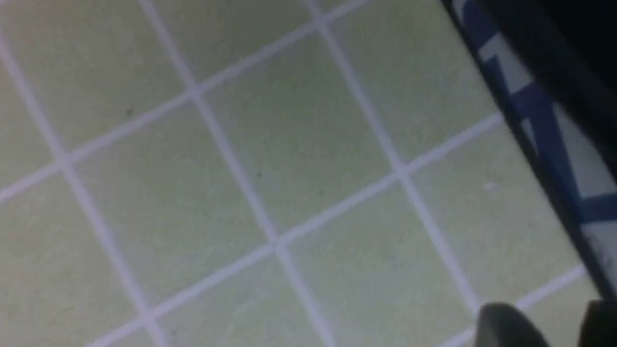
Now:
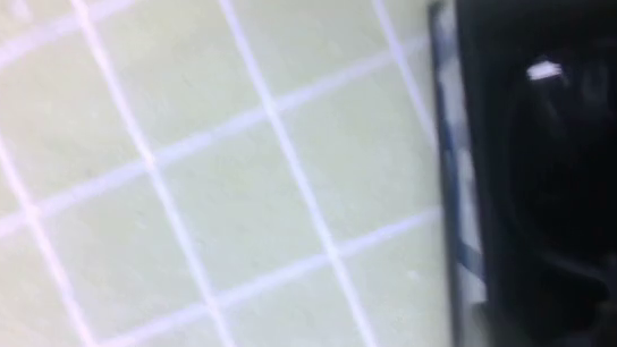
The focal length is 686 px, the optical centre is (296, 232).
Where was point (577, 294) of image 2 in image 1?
out of view
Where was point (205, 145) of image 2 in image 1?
[255, 72]
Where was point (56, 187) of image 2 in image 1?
[91, 132]
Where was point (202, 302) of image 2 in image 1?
[265, 242]
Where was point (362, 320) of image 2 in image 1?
[442, 243]
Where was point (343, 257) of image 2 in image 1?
[412, 175]
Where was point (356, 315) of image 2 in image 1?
[436, 238]
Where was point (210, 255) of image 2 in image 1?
[270, 190]
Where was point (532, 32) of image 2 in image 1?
out of view
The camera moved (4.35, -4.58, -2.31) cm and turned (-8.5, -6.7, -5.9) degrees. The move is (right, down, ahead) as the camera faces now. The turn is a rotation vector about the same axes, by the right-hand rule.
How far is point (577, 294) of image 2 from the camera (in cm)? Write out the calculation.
Match in image 1: out of view, so can't triangulate
Estimated depth ≈ 18.2 cm
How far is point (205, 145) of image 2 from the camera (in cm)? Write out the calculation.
Match in image 1: (255, 72)
Lens distortion: small
Without the rotation = (255, 72) rotated by (8.5, 6.7, 5.9) degrees = (358, -40)
Shift in y = -40 − 145 = -185 px
Pixels from centre = -40 − 232 = -272 px
Depth = (focal length × move down − pixels from centre × move ahead) ÷ shift = (686 × (-4.58) − (-272) × (-2.31)) ÷ (-185) = (-3141.88 − 628.32) ÷ (-185) = -3770.2 ÷ (-185) = 20.4 cm
